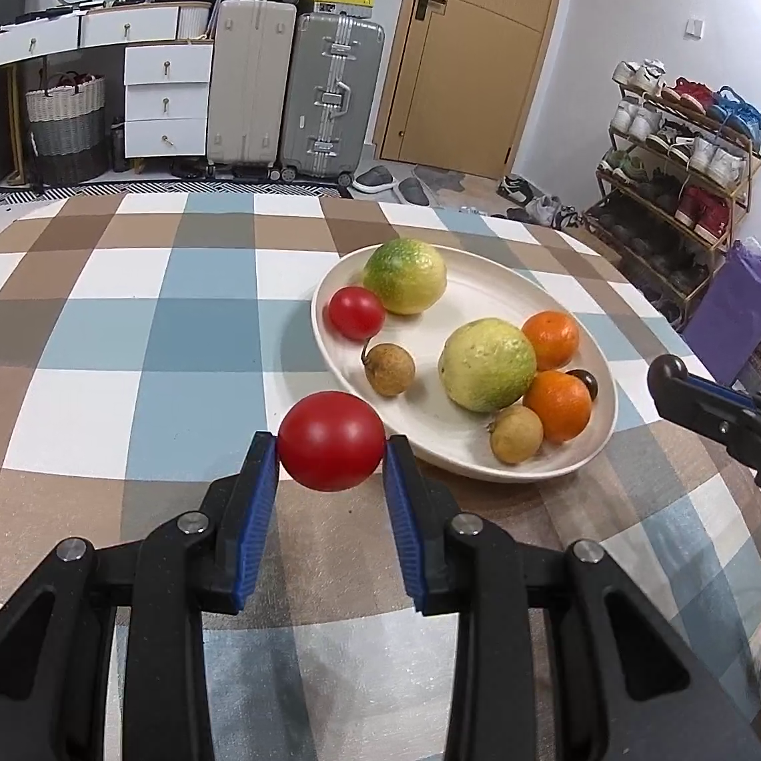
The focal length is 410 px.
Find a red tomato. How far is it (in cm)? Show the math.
Pixel: (332, 437)
Endpoints: (293, 478), (368, 404)
Span in the image = sqrt((368 - 293)^2 + (478 - 404)^2) = 105 px
Actual span ≈ 3.0 cm
Distance = focal length * actual span / span in the image = 410 * 3.0 / 105 = 11.7 cm
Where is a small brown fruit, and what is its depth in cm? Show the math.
Pixel: (387, 364)
Endpoints: (376, 345), (403, 392)
Span in the image = sqrt((403 - 376)^2 + (392 - 345)^2) = 54 px
Actual span ≈ 2.7 cm
Distance = focal length * actual span / span in the image = 410 * 2.7 / 54 = 20.5 cm
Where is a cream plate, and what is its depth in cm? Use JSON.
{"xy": [450, 437], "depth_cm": 19.7}
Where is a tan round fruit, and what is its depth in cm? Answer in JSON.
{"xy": [517, 433], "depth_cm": 17.5}
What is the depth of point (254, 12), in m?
1.121
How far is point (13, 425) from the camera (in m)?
0.156
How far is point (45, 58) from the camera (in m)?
1.202
